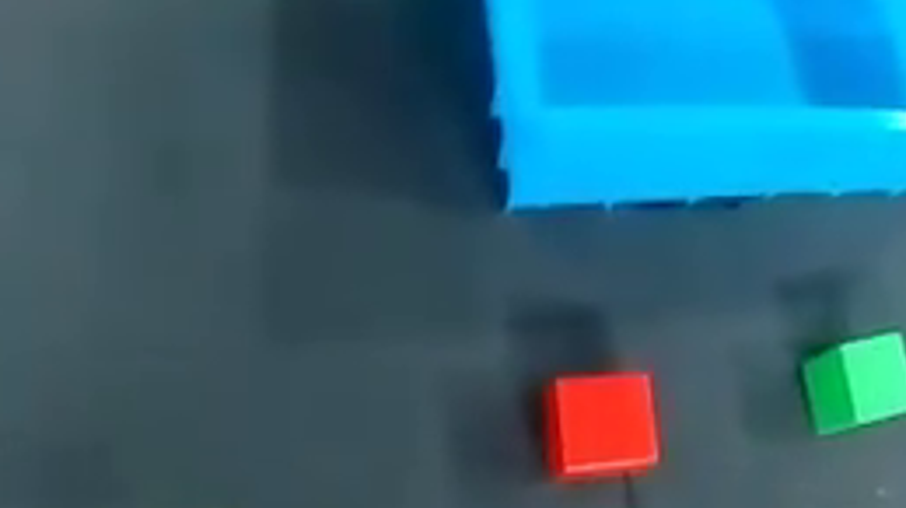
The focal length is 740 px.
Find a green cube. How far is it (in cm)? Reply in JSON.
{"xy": [865, 376], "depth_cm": 23.6}
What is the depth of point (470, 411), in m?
0.24
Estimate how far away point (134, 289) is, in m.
0.24
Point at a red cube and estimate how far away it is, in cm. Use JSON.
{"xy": [599, 411], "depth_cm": 22.1}
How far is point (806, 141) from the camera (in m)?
0.23
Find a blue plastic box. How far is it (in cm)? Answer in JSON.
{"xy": [739, 8], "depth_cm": 31.9}
